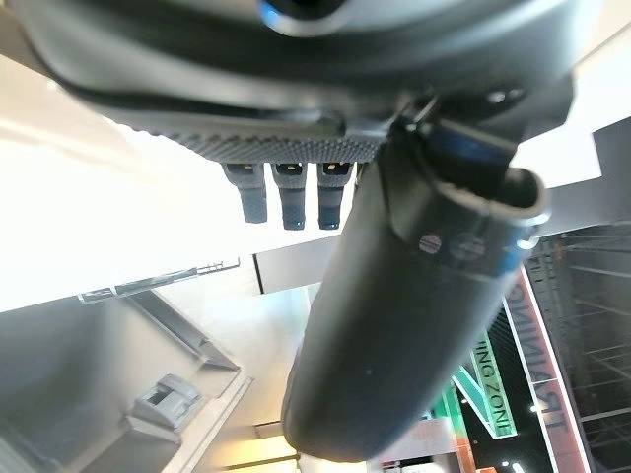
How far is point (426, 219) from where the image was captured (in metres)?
0.051

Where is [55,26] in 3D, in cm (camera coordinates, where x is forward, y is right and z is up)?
(4.1, -3.8, 3.1)

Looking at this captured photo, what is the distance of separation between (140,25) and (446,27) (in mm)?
40

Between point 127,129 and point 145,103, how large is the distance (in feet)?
0.650

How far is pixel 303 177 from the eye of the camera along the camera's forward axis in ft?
0.432

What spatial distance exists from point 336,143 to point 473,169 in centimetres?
3.0

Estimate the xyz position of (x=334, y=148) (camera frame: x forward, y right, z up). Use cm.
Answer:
(7.1, 0.2, 2.4)

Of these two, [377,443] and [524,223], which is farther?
[377,443]

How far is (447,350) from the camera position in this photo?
2.44 inches

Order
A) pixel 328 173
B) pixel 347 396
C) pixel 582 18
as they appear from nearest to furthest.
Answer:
1. pixel 582 18
2. pixel 347 396
3. pixel 328 173

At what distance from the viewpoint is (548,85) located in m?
0.045

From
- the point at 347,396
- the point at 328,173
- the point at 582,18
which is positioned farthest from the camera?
the point at 328,173

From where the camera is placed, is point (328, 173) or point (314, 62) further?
point (328, 173)

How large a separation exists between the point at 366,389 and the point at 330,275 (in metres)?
0.028

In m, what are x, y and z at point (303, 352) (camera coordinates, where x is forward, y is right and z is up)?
(0.084, -0.007, -0.028)

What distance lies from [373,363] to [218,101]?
60 mm

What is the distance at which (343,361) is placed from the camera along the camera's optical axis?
69mm

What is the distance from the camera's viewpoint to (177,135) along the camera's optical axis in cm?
6.1

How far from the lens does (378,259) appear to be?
0.185 ft

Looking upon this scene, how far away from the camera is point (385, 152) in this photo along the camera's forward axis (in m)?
0.057

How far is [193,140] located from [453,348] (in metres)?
0.070

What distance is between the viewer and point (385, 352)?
6.4 cm

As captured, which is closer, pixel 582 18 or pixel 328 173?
pixel 582 18
